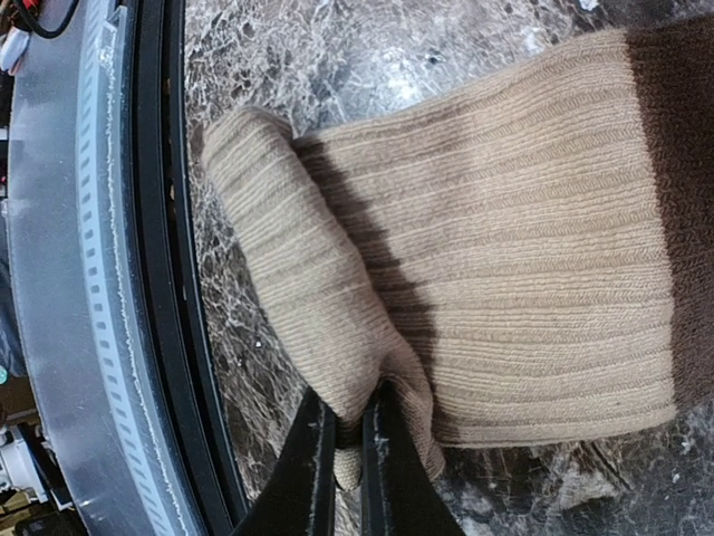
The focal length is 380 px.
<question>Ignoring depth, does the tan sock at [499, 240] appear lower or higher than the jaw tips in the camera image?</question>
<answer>higher</answer>
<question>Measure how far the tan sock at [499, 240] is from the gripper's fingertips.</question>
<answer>47 mm</answer>
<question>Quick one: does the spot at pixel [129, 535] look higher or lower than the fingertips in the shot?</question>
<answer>lower</answer>
